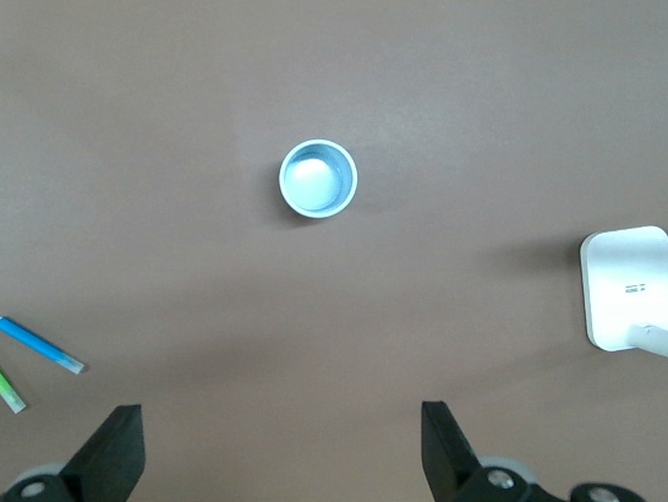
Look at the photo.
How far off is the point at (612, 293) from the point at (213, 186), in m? 0.568m.
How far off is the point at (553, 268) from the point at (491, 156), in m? 0.182m.
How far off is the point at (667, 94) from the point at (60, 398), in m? 0.938m.
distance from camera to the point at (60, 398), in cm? 64.1cm.
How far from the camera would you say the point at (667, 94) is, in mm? 662mm.
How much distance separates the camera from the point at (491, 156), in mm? 652mm.
